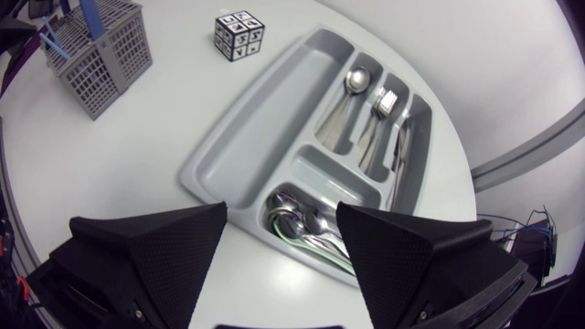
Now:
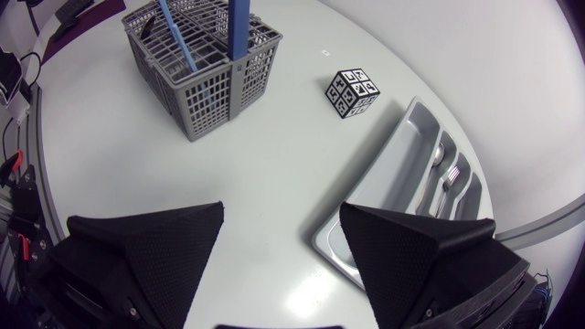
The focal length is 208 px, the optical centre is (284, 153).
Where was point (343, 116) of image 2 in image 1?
[231, 59]
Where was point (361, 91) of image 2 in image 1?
[238, 29]
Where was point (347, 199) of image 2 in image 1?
[215, 133]
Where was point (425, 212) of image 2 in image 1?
[346, 141]
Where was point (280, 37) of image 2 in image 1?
[138, 7]
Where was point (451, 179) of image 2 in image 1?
[386, 105]
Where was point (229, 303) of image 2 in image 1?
hidden
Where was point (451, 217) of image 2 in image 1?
[390, 146]
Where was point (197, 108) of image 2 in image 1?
[83, 88]
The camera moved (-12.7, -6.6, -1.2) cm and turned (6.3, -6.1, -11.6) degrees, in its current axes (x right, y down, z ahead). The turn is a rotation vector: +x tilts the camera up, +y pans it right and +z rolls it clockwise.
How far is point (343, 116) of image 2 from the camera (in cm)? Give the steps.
In image 1: (231, 59)
Lens distortion: too large to triangulate
Estimated depth: about 34.5 cm
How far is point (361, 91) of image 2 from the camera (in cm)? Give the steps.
In image 1: (238, 29)
Lens distortion: too large to triangulate
Estimated depth: about 30.6 cm
